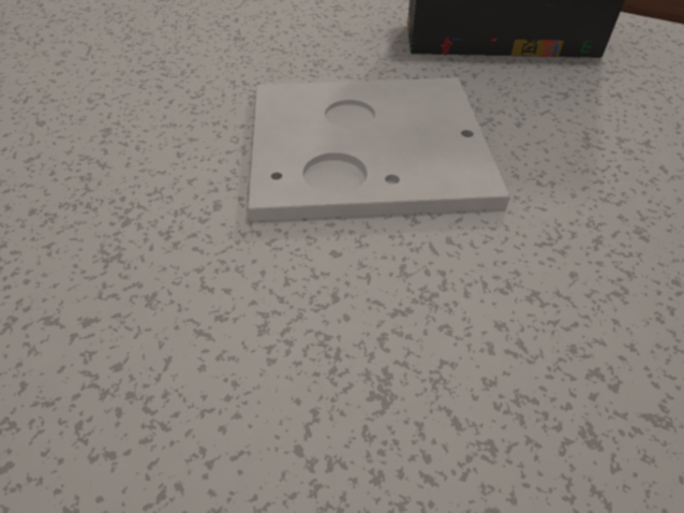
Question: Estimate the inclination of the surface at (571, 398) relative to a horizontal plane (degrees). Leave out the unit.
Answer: 0

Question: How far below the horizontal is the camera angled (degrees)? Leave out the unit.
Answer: 48

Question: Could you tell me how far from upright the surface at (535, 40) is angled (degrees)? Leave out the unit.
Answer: 0

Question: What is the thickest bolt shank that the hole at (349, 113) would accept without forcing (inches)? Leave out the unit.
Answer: 1

